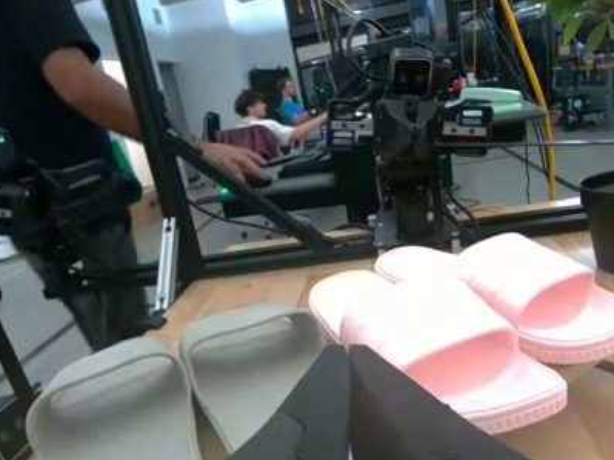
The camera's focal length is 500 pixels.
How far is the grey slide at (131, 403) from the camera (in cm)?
29.9
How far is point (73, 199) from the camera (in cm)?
82.3
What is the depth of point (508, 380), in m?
0.30
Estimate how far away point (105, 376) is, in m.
0.32
